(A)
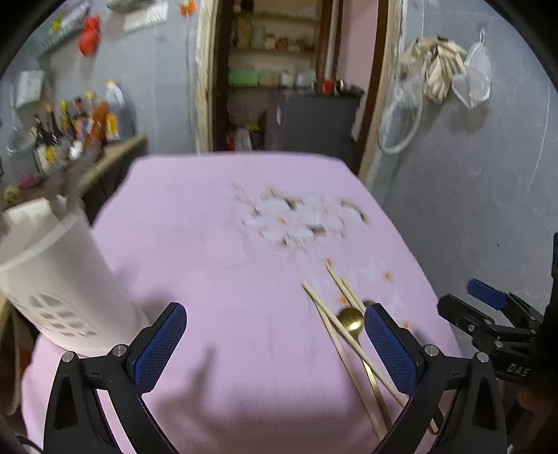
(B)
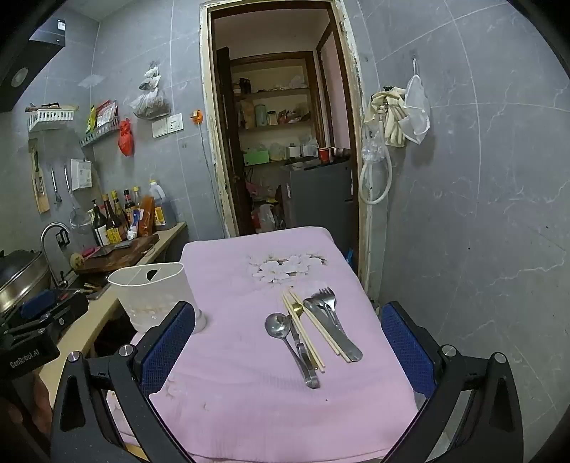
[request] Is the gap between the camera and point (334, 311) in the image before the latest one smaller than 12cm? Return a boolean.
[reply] False
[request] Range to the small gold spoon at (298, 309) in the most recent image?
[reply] 39.6cm
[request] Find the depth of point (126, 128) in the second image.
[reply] 77.5cm
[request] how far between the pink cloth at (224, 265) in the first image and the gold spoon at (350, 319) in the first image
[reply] 13.9cm
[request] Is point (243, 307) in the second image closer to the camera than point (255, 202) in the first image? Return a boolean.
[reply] False
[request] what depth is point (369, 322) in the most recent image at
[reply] 34.6cm
